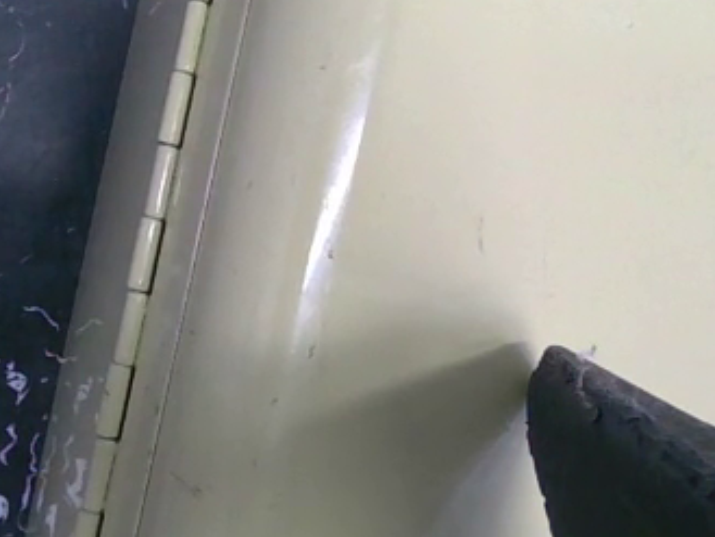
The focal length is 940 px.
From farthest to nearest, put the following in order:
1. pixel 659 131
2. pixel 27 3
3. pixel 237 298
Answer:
1. pixel 27 3
2. pixel 659 131
3. pixel 237 298

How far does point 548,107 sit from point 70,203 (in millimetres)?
206

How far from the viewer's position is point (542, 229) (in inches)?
6.07

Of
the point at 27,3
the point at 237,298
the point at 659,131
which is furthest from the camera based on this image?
the point at 27,3

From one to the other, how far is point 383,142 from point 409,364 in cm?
3.4

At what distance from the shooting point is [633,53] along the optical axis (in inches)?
6.31

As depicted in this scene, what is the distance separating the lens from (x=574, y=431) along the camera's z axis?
13.4 cm

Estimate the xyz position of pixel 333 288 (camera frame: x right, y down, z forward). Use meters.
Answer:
(-0.004, 0.003, 0.138)

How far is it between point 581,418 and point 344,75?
0.192 ft

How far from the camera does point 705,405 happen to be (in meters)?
0.174

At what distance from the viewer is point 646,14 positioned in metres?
0.161

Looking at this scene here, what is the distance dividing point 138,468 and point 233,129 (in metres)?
0.055

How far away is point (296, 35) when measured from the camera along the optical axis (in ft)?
0.451

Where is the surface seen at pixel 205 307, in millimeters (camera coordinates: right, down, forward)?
(-23, 6, 138)

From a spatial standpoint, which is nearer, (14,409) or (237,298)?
(237,298)

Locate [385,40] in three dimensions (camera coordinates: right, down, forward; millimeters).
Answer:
(4, -34, 139)

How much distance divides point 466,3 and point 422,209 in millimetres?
32

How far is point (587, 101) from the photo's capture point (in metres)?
0.157

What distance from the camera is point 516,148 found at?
151 millimetres

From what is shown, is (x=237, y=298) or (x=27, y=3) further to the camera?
(x=27, y=3)

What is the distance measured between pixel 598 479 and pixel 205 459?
5.4 cm

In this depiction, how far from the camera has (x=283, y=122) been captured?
0.449 feet

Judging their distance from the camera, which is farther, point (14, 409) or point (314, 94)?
point (14, 409)
